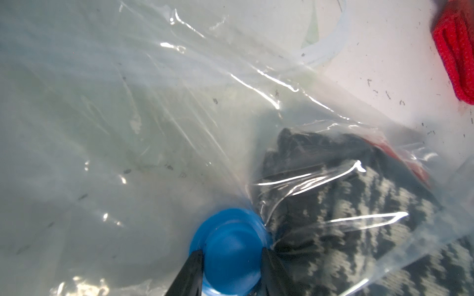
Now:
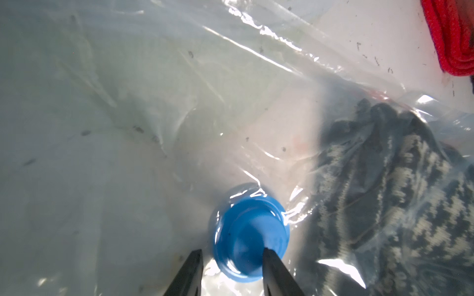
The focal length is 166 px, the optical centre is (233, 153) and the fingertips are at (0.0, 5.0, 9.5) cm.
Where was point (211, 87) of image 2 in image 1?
[232, 128]
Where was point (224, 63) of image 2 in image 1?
[243, 106]
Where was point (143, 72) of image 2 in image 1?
[175, 118]
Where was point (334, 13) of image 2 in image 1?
[345, 55]
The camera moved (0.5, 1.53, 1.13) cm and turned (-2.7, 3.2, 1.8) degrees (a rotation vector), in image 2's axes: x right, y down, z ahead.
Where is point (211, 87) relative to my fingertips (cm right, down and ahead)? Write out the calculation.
Same point in image 1: (232, 128)
Lens distortion: small
With the camera's turn undone = (232, 128) rotated by (2.7, -3.2, -1.8) degrees = (222, 120)
Shift in y = 120 − 87 = 33 px
Pixels from centre = 120 − 153 = -33 px
Depth = (focal length × move down − pixels from centre × move ahead) ÷ shift = (166 × 1.53 − (-33) × 1.13) ÷ 33 = (253.98 − (-37.29)) ÷ 33 = 291.27 ÷ 33 = 8.8 cm
Right of the camera ≈ -1.2 cm
Down from the camera ≈ -3.3 cm
Offset = (right, down, depth) − fingertips = (-1.2, -3.3, 8.8) − (0.0, 5.0, 9.5) = (-1.2, -8.3, -0.7) cm
Is that point where the fingertips would close? no
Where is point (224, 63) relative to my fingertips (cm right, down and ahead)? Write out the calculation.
Same point in image 1: (243, 106)
Lens distortion: small
With the camera's turn undone = (243, 106) rotated by (2.7, -3.2, -1.8) degrees = (232, 97)
Shift in y = 97 − 63 = 34 px
Pixels from centre = 97 − 153 = -56 px
Depth = (focal length × move down − pixels from centre × move ahead) ÷ shift = (166 × 1.53 − (-56) × 1.13) ÷ 34 = (253.98 − (-63.28)) ÷ 34 = 317.26 ÷ 34 = 9.3 cm
Right of the camera ≈ -0.5 cm
Down from the camera ≈ -4.7 cm
Offset = (right, down, depth) − fingertips = (-0.5, -4.7, 9.3) − (0.0, 5.0, 9.5) = (-0.5, -9.7, -0.2) cm
Is that point where the fingertips would close? no
